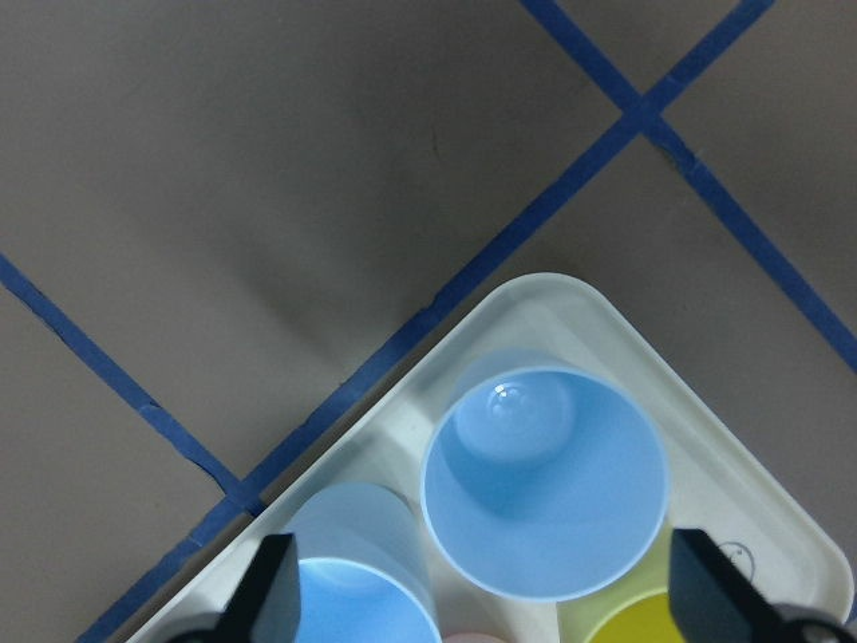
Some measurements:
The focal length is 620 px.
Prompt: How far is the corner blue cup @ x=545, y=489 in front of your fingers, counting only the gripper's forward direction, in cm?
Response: 8.7 cm

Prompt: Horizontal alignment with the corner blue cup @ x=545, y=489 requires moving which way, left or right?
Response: Right

